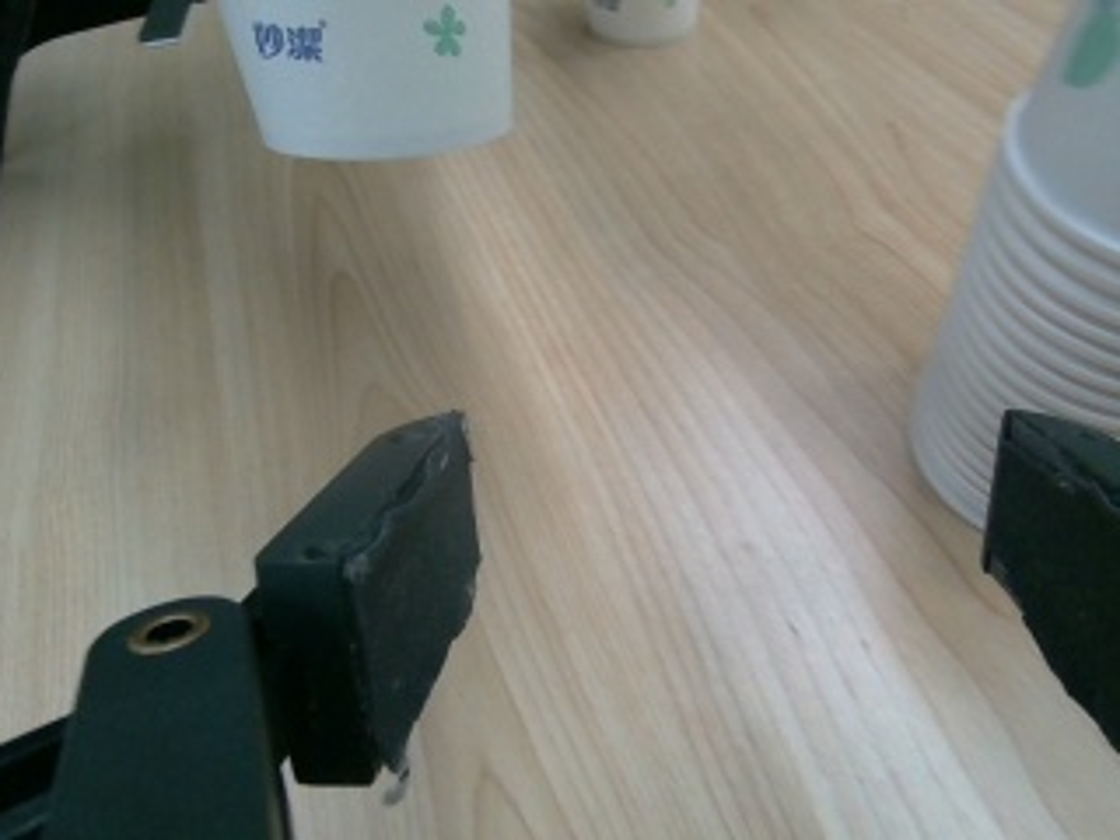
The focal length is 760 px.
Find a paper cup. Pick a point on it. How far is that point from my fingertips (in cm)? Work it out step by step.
Where the fingertips would meet: pixel (730, 464), depth ≈ 11.2 cm
Paper cup: pixel (376, 75), depth ≈ 14.1 cm
Forward = object depth - fingertip depth = 14.1 - 11.2 = 2.9 cm
Right of the fingertips ≈ -6.4 cm
Down from the fingertips ≈ -7.1 cm
Total distance = √(forward² + right² + down²) = √(2.9² + (-6.4)² + (-7.1)²) = 10.0 cm
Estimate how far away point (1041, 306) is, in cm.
14.8
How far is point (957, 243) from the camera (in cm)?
27.1
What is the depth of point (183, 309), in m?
0.272
